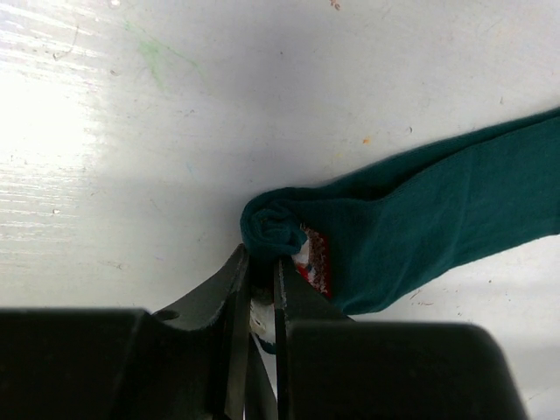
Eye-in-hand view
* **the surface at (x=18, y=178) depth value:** 4.6 inches
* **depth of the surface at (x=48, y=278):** 5.5 inches
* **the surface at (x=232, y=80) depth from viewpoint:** 4.8 inches
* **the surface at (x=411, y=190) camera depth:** 6.4 inches
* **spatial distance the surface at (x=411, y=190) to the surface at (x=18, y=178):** 6.3 inches
